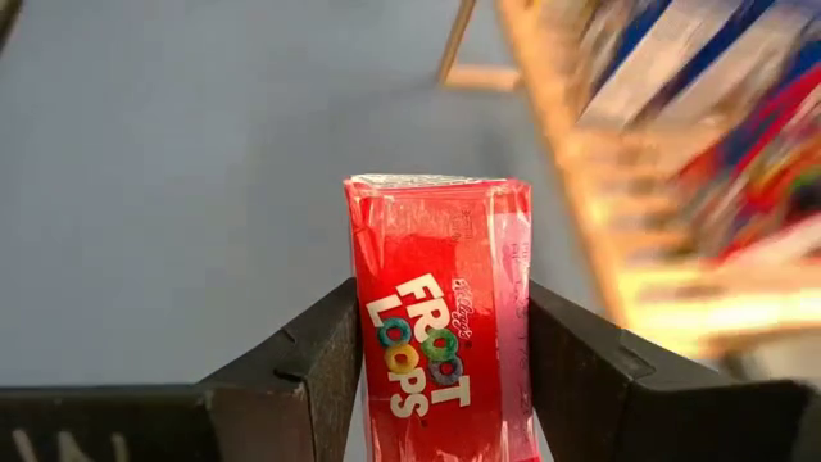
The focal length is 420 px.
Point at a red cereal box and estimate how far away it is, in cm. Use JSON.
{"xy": [440, 226], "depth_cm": 8.9}
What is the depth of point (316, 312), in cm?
8.3
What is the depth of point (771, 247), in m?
0.248
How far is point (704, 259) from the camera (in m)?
0.271
